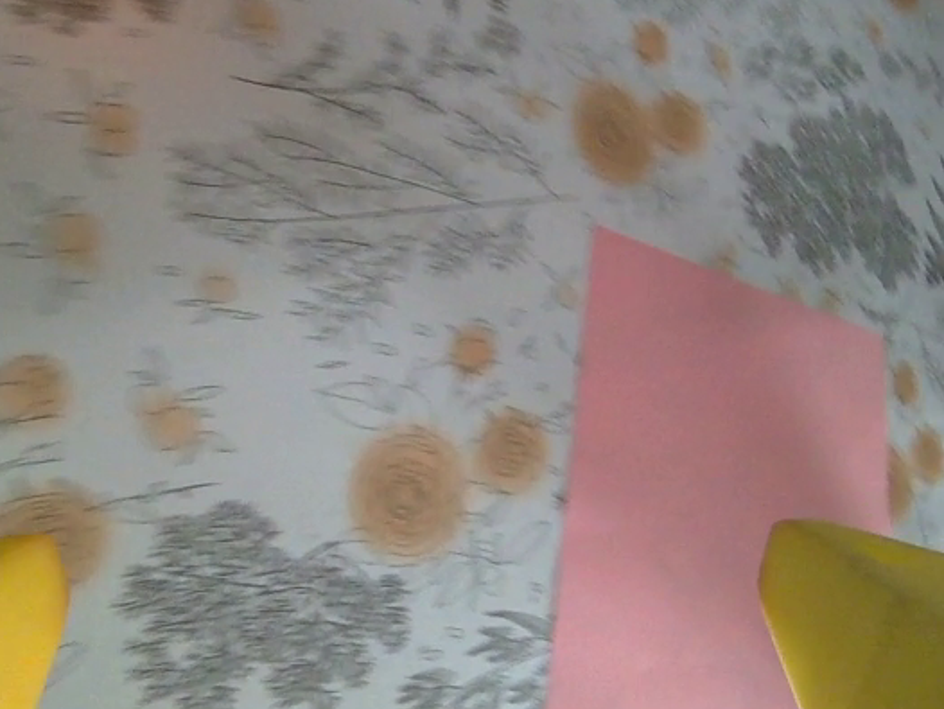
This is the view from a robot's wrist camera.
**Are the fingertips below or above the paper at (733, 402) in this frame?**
below

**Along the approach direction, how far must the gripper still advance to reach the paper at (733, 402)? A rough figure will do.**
183 mm

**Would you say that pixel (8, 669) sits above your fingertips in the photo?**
no

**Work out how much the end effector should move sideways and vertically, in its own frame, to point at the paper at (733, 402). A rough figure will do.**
142 mm right; 96 mm down

